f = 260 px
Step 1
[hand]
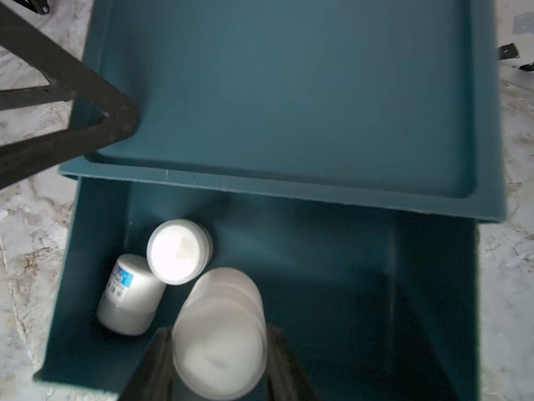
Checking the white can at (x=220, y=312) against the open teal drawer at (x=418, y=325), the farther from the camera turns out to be the open teal drawer.
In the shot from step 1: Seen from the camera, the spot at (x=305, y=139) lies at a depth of 11.7 centimeters.
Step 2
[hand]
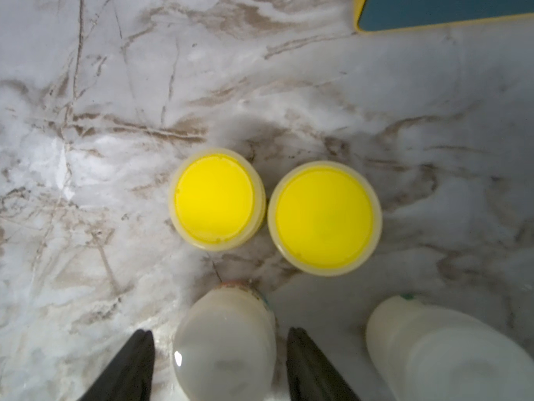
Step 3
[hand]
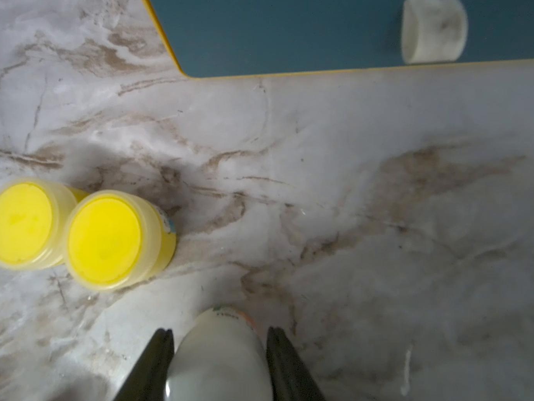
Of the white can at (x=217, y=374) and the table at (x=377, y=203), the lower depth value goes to the white can.
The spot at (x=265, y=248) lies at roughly 12.0 centimeters from the camera.
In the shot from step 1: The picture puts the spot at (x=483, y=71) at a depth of 12.4 centimeters.
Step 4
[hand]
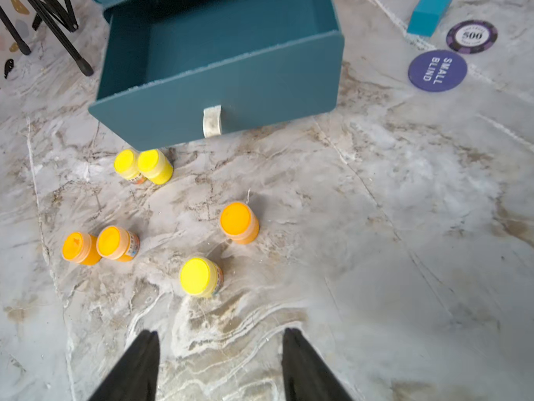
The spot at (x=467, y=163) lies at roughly 26.4 centimeters from the camera.
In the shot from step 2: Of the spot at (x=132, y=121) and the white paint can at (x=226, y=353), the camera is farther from the spot at (x=132, y=121).
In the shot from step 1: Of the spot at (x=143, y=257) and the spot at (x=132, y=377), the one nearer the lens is the spot at (x=132, y=377).
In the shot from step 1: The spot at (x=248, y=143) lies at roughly 11.4 centimeters from the camera.
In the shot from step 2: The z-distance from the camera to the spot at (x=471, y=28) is 12.3 centimeters.
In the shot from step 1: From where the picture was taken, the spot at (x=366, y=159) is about 11.7 centimeters away.
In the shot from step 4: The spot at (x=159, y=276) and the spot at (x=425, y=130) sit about 30.2 centimeters from each other.
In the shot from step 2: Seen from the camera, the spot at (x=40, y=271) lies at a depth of 12.2 centimeters.
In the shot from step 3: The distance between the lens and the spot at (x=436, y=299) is 12.0 centimeters.
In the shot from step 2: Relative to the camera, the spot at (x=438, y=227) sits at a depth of 11.7 centimeters.
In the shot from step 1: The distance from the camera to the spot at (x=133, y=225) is 16.6 centimeters.
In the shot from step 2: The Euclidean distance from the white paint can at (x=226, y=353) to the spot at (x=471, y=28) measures 15.2 centimeters.
